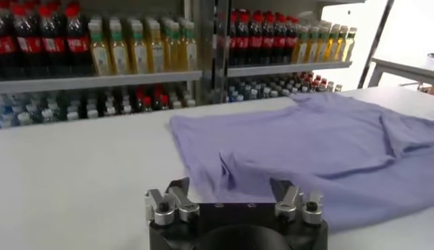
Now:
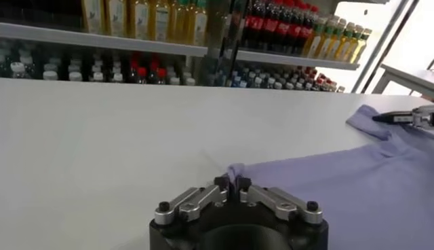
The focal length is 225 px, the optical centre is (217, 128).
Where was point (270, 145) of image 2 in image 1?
[237, 146]
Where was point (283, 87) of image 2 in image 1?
[279, 94]
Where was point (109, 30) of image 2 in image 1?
[116, 71]
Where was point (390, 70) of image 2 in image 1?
[380, 63]
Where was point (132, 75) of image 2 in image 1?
[139, 104]
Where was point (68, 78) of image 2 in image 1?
[86, 115]
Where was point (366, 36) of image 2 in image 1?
[352, 34]
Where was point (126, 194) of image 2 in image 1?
[124, 190]
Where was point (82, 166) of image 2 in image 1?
[95, 175]
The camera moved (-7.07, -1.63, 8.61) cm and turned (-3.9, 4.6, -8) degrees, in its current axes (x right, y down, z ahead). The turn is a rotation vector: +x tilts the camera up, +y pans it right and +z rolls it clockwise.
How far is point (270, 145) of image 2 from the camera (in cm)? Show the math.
Same point in image 1: (237, 146)
Lens distortion: small
Corrected for the turn = (237, 146) rotated by (3.9, -4.6, 8) degrees = (217, 132)
Disparity in x = 217 - 270 = -53 px
Pixels from centre = 217 - 217 = 0 px
Depth = (focal length * move right - pixels from centre * move ahead) / disparity = (225 * (-7.07) - 0 * 8.61) / (-53) = (-1590.75 - 0) / (-53) = -1590.75 / (-53) = 30.0 cm
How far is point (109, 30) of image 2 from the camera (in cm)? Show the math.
Same point in image 1: (116, 71)
Lens distortion: small
Corrected for the turn = (116, 71) rotated by (3.9, -4.6, 8) degrees = (102, 36)
Disparity in x = 102 - 109 = -7 px, too small to triangulate
Estimated depth ≈ 75.0 cm
